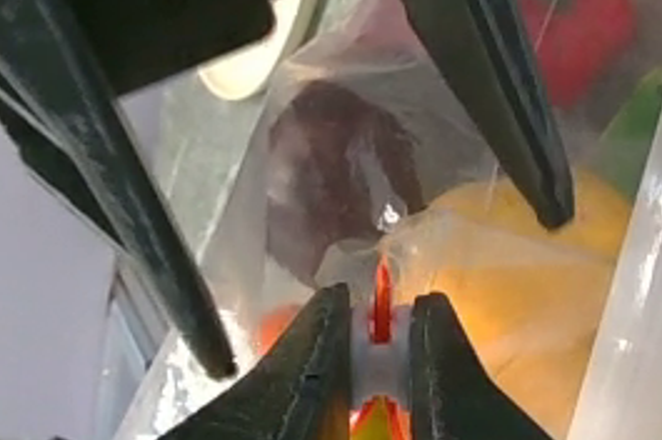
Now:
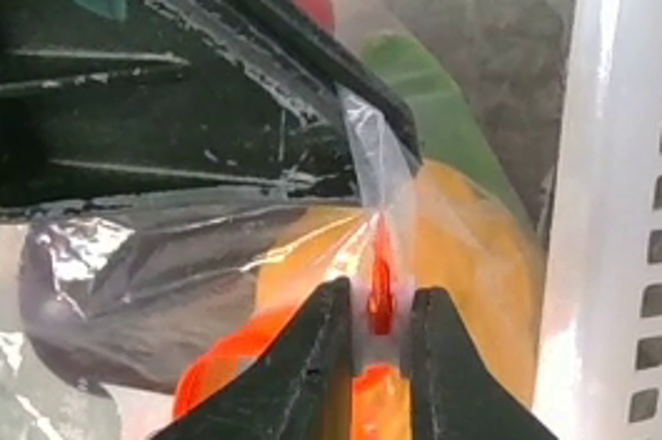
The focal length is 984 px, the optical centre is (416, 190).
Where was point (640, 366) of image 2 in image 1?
out of view
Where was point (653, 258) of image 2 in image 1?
out of view
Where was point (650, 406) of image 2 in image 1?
out of view
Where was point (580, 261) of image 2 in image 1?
[658, 229]
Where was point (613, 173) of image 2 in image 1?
out of view
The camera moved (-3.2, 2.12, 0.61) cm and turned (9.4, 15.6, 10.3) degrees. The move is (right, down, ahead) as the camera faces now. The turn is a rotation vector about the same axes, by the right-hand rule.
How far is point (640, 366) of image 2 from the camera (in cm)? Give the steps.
Same point in image 1: out of view, so can't triangulate
Estimated depth ≈ 18.9 cm
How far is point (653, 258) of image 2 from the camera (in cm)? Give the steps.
Same point in image 1: out of view, so can't triangulate
Estimated depth ≈ 18.7 cm
